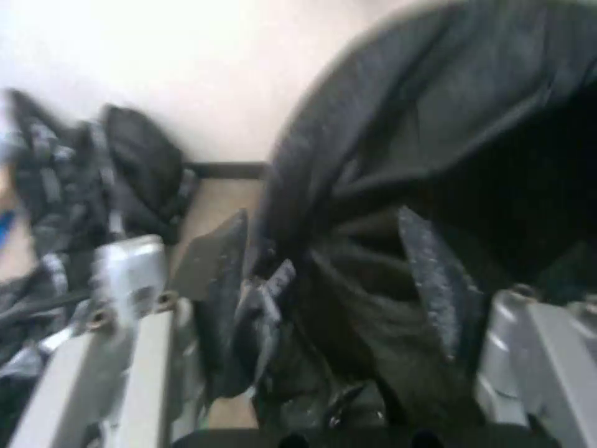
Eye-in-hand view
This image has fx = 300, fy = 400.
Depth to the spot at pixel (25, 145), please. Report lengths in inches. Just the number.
25.3
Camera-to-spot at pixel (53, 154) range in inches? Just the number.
26.4
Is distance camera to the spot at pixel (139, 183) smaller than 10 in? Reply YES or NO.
NO
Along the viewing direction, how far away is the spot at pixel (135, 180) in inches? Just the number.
22.4
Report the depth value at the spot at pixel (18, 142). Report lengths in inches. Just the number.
25.2
